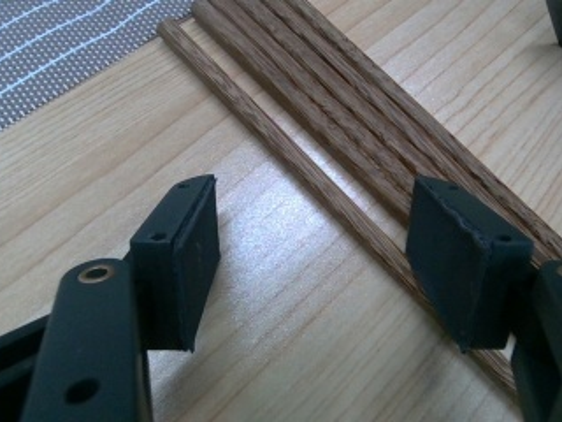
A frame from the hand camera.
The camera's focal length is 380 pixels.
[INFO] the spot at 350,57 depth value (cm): 13.0
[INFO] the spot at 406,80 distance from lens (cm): 13.1
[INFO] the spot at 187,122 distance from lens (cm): 12.4
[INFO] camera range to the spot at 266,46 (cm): 13.0
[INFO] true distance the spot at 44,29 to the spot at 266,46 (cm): 8.0
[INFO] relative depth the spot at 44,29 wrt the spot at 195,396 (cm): 4.3
